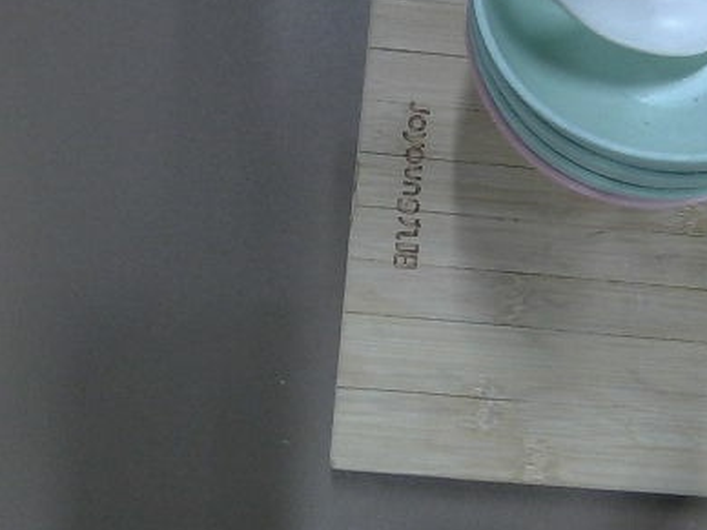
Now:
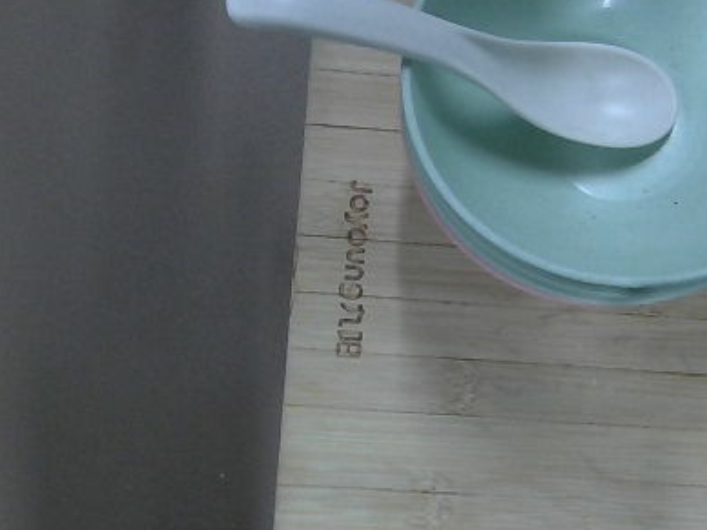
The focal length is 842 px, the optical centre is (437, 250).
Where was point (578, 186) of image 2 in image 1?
[632, 96]
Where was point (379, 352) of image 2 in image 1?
[435, 264]
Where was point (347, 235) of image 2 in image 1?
[405, 153]
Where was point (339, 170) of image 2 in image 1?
[399, 91]
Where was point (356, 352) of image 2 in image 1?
[412, 264]
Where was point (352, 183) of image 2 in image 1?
[411, 103]
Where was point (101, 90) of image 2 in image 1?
[174, 15]
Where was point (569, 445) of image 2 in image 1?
[615, 356]
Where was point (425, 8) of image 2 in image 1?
out of view
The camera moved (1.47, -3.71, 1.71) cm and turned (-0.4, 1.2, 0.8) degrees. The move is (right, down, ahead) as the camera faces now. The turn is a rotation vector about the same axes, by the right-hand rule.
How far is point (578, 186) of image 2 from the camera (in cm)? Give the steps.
Same point in image 1: (632, 96)
Lens distortion: small
Without the rotation = (632, 96) rotated by (0.4, -1.2, -0.8) degrees = (612, 88)
Shift in y = 88 - 186 = -98 px
Pixels from centre = 88 - 250 = -162 px
Depth = (focal length · move down - pixels from centre · move ahead) / shift = (842 · (-3.71) - (-162) · 1.71) / (-98) = (-3123.82 - (-277.02)) / (-98) = -2846.8 / (-98) = 29.0 cm
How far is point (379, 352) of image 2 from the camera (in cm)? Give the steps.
Same point in image 1: (435, 264)
Lens distortion: small
Without the rotation = (435, 264) rotated by (0.4, -1.2, -0.8) degrees = (418, 258)
Shift in y = 258 - 352 = -94 px
Pixels from centre = 258 - 250 = 8 px
Depth = (focal length · move down - pixels from centre · move ahead) / shift = (842 · (-3.71) - 8 · 1.71) / (-94) = (-3123.82 - 13.68) / (-94) = -3137.5 / (-94) = 33.4 cm
